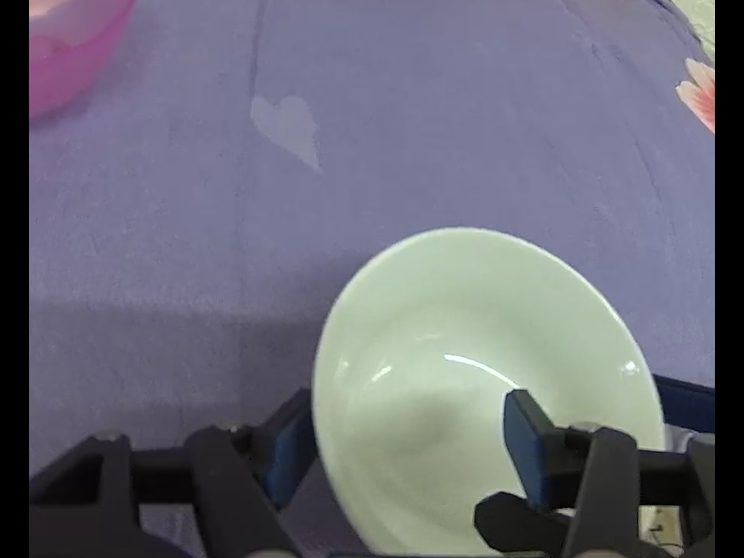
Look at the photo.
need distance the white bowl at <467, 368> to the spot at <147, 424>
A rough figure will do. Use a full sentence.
The 3D distance between the white bowl at <467, 368> and the spot at <147, 424> comes to 10 centimeters.
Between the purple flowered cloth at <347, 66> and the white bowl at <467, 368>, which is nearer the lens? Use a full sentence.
Comparing how far the white bowl at <467, 368> and the purple flowered cloth at <347, 66> are from the camera, the nearer is the white bowl.
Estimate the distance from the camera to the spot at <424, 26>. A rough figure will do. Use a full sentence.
The distance between the lens and the spot at <424, 26> is 31 centimeters.
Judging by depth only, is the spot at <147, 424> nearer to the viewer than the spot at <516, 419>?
no
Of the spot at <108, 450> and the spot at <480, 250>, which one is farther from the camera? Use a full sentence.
Of the spot at <480, 250> and the spot at <108, 450>, the one farther from the camera is the spot at <480, 250>.
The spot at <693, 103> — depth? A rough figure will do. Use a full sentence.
The estimated depth of the spot at <693, 103> from the camera is 42 centimeters.
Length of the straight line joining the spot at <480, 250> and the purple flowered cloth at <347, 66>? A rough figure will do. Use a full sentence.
Taking depth into account, the spot at <480, 250> and the purple flowered cloth at <347, 66> are 15 centimeters apart.
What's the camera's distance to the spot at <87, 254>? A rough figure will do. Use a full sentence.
Measured from the camera, the spot at <87, 254> is 18 centimeters away.
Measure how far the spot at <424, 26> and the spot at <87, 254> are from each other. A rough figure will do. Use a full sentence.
The spot at <424, 26> and the spot at <87, 254> are 24 centimeters apart.
